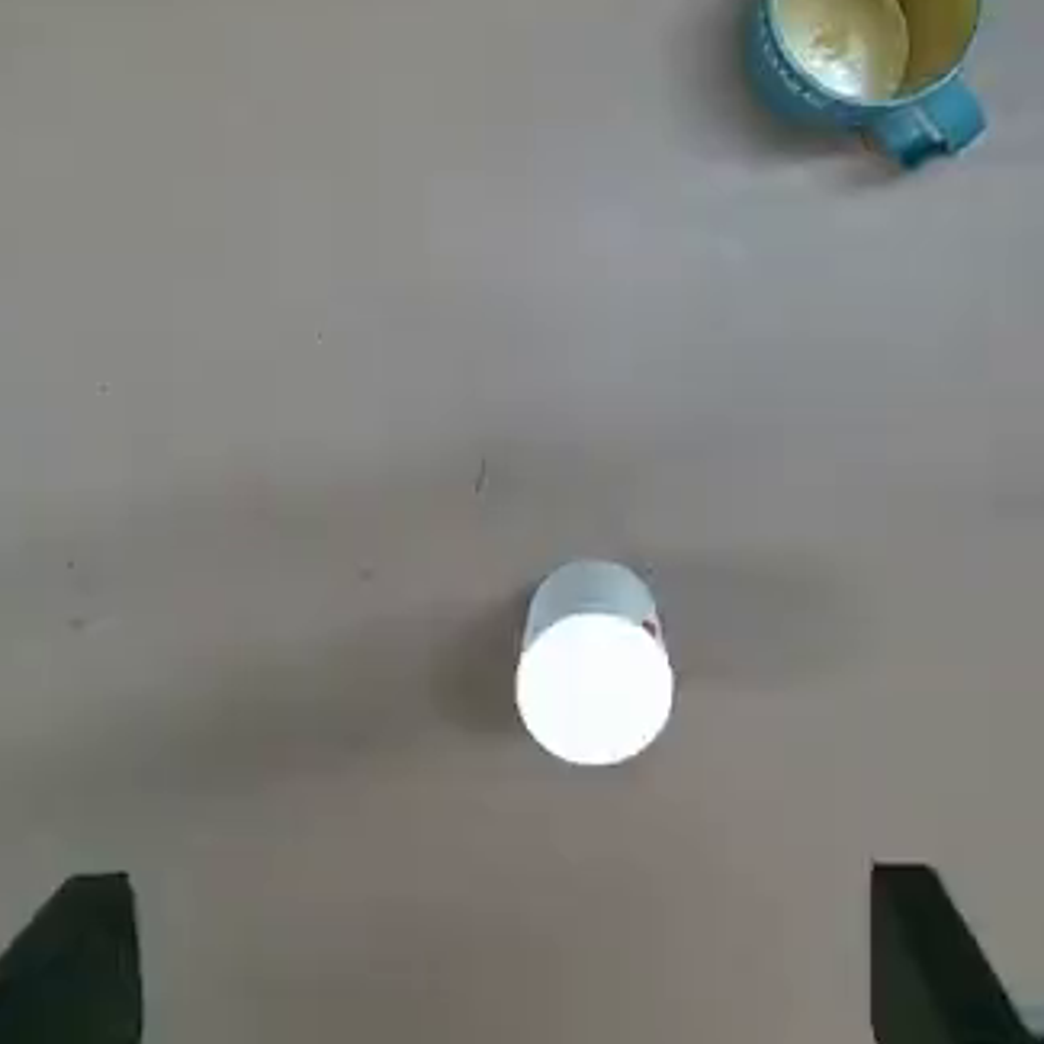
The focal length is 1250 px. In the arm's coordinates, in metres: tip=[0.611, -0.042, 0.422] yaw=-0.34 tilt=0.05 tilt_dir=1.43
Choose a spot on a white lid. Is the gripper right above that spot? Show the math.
White lid: at (595, 672)
Spot straight below the gripper: (576, 501)
Error right in the picture ≈ 0.009 m
Error up in the picture ≈ -0.047 m
Picture right, in the arm's axes = (cos(yaw), sin(yaw)) = (cos(-0.34), sin(-0.34)) = (0.943, -0.333)
Picture up, in the arm's axes = (-sin(yaw), cos(yaw)) = (0.333, 0.943)
Move = error right · picture right + error up · picture up = 0.009 · (0.943, -0.333) + (-0.047) · (0.333, 0.943) = (-0.007, -0.047) m
Target = tip + move = (0.611, -0.042) + (-0.007, -0.047) = (0.604, -0.089) m
Distance to move = √((-0.007)² + (-0.047)²) = 0.048 m
Lined up (within 0.02 m)? 0.048 ≥ 0.02, so no
